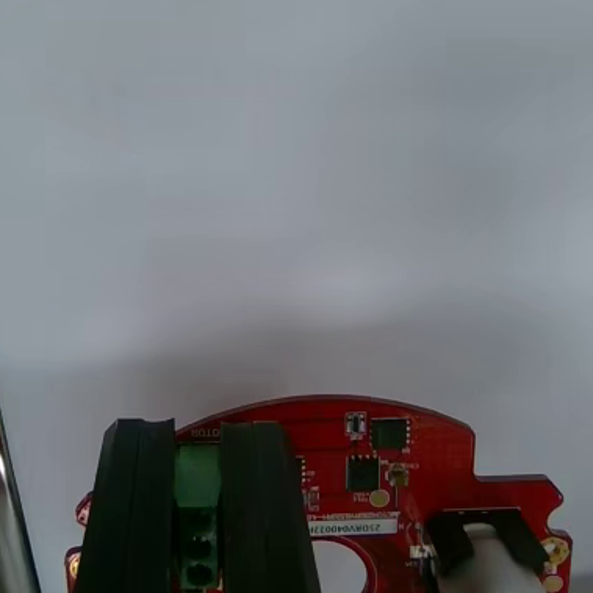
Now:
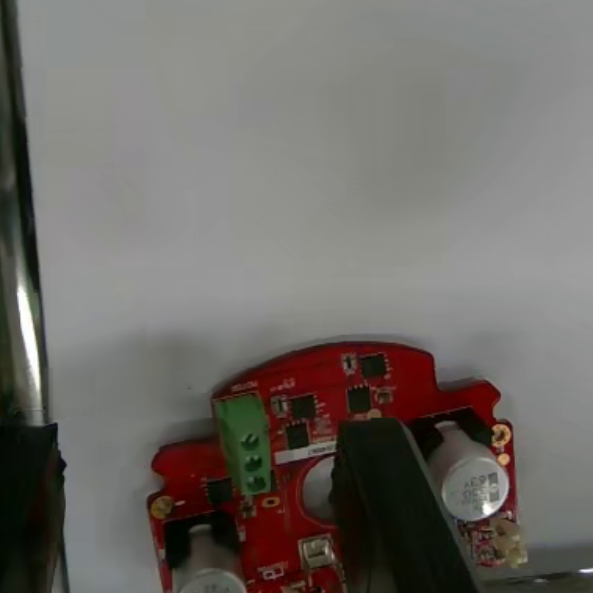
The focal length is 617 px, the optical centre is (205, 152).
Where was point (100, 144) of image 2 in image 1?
[20, 200]
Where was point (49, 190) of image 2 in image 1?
out of view
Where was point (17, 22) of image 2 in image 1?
out of view
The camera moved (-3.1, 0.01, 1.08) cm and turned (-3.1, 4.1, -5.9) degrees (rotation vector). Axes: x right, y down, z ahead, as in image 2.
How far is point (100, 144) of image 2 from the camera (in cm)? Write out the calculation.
In image 1: (20, 200)
Lens distortion: small
Without the rotation = (20, 200) rotated by (3.1, -4.1, 5.9) degrees = (-31, 145)
Shift in x = -31 − 100 = -131 px
Pixels from centre = -31 − 205 = -236 px
Depth = (focal length × move right − pixels from centre × move ahead) ÷ shift = (617 × (-3.1) − (-236) × 1.08) ÷ (-131) = (-1912.7 − (-254.88)) ÷ (-131) = -1657.82 ÷ (-131) = 12.7 cm
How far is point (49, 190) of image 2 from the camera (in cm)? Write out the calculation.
In image 1: out of view, so can't triangulate
Depth by eye ≈ 12.6 cm
